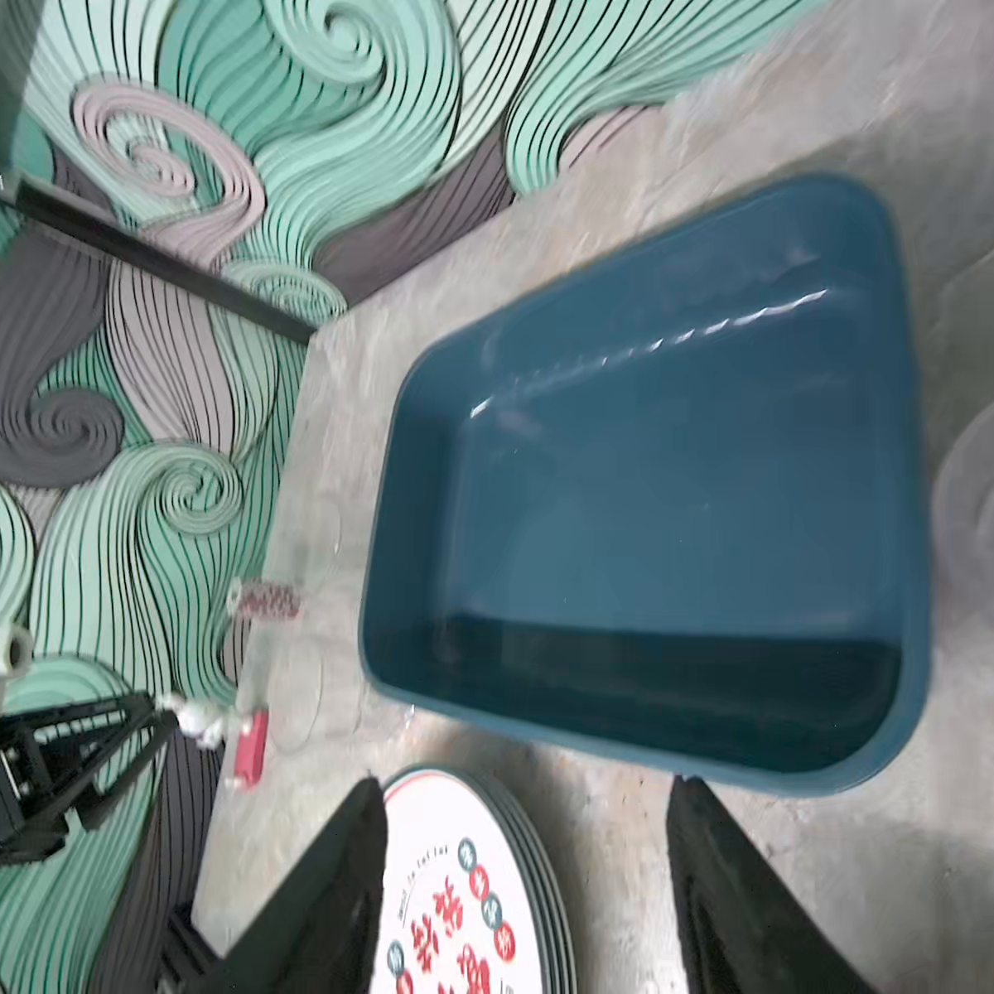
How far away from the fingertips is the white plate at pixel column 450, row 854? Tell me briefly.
Estimated at 330 mm.

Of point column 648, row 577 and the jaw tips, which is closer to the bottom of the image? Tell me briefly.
The jaw tips are closer to the bottom edge than point column 648, row 577.

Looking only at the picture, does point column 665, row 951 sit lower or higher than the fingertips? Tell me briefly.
Point column 665, row 951 is lower in the picture.

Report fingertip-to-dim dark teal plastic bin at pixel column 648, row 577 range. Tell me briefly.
It's 251 mm.

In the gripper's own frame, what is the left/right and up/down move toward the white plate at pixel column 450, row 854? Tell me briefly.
Shift 47 mm left and 281 mm down.

